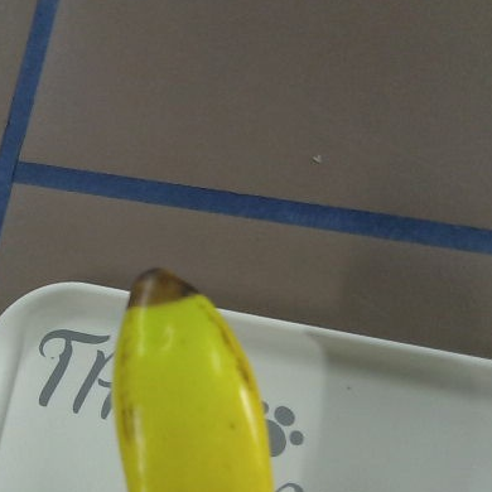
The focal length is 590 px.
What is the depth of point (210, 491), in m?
0.134
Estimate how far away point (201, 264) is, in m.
0.232
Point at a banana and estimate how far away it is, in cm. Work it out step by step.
Pixel: (192, 435)
Endpoints: (120, 447), (266, 426)
Span in pixels = √((266 - 120)² + (447 - 426)²) = 148 px
Physical span ≈ 3.6 cm
Distance = focal length · physical span / span in pixels = 590 · 3.6 / 148 = 14.4 cm
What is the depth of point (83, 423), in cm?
22.4
